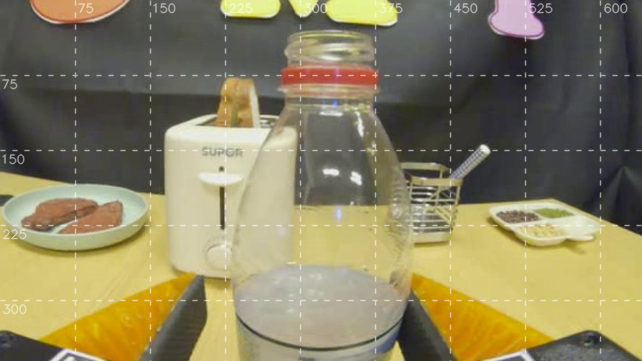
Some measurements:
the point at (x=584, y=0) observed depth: 680 mm
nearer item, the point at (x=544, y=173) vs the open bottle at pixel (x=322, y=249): the open bottle at pixel (x=322, y=249)
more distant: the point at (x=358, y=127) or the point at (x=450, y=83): the point at (x=450, y=83)
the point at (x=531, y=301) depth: 308 mm
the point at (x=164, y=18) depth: 591 mm
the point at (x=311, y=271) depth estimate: 108 mm
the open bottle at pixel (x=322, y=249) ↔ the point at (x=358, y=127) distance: 43 mm
